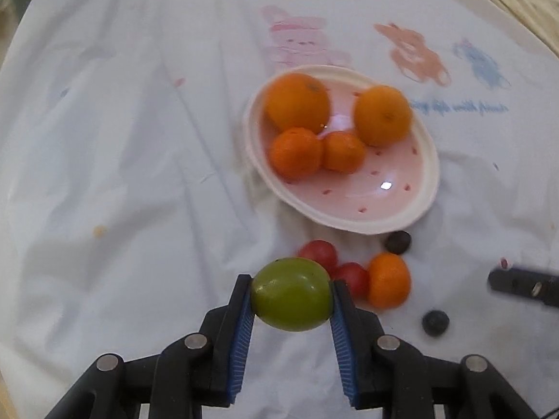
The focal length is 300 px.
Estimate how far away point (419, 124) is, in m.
0.298
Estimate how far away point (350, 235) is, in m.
0.251
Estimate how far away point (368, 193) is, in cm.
27.7
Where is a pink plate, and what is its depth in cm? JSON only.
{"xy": [389, 194], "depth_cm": 27.8}
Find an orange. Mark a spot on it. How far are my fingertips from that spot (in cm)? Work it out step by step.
Where the fingertips would meet: at (289, 288), depth ≈ 13.1 cm
Orange: at (298, 98), depth ≈ 23.9 cm
Forward = object depth - fingertip depth = 23.9 - 13.1 = 10.8 cm
Right of the fingertips ≈ 0.7 cm
Down from the fingertips ≈ -13.0 cm
Total distance = √(forward² + right² + down²) = √(10.8² + 0.7² + (-13.0)²) = 16.9 cm
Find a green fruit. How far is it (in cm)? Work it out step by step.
Position in the image: (289, 292)
Opposite edges: (251, 294), (331, 294)
Size in pixels = 331 - 251 = 80 px
Physical size ≈ 3.0 cm
Depth = focal length × physical size / size in pixels = 300 × 3.0 / 80 = 11.2 cm
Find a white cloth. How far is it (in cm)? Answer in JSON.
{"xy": [126, 209], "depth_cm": 19.9}
